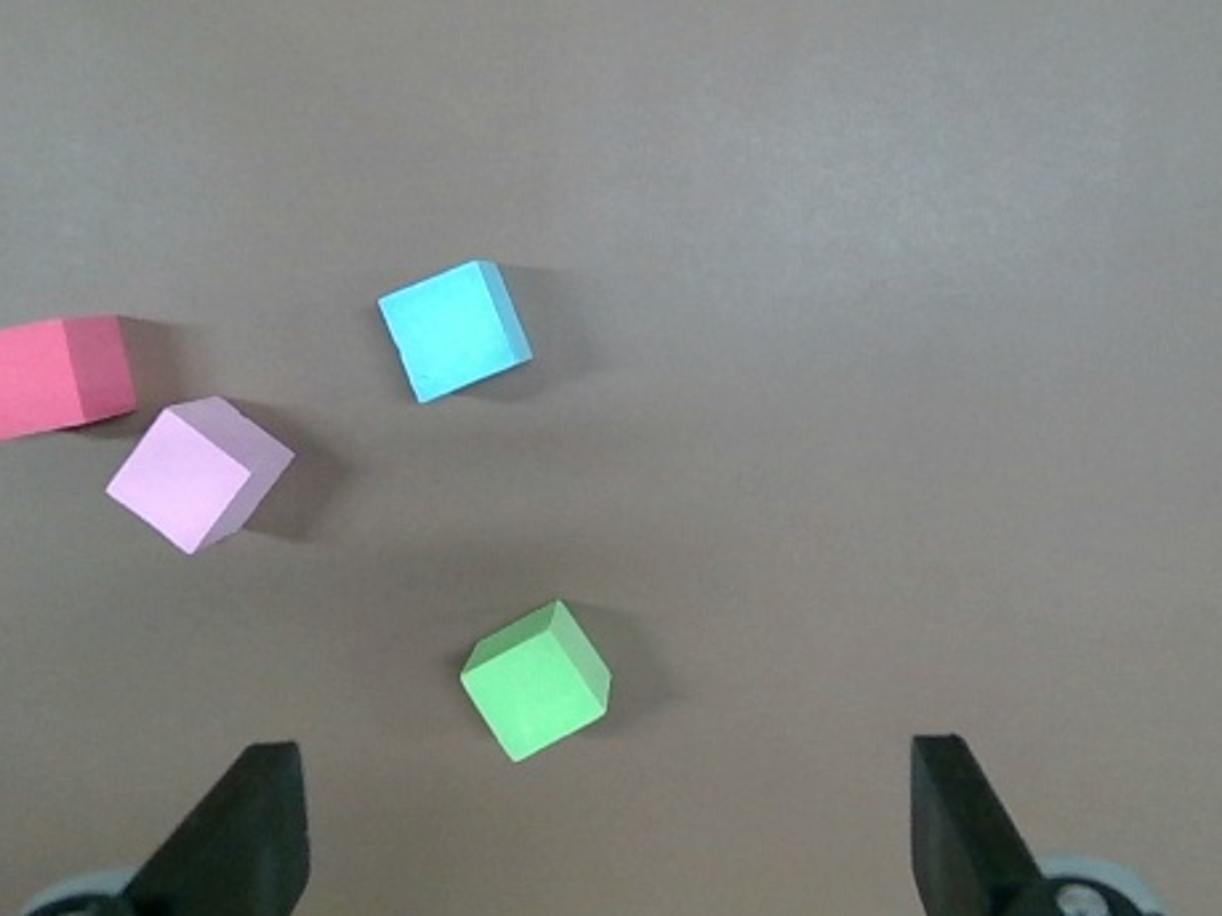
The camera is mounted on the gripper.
the green block depth: 57.3 cm
width (the green block): 7.5 cm
